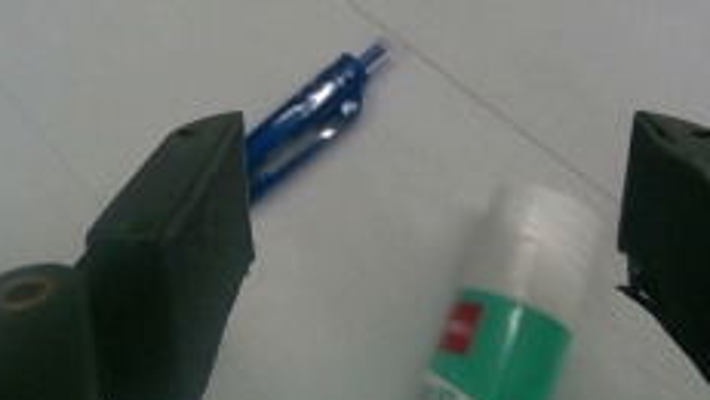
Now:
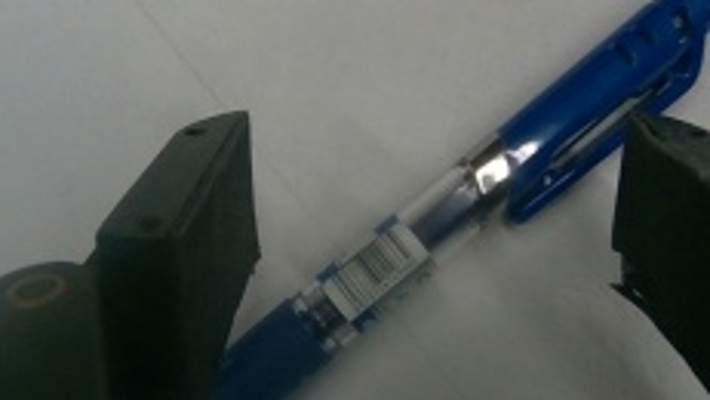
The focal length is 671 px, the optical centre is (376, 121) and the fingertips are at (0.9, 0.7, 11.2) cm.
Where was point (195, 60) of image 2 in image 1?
[61, 148]
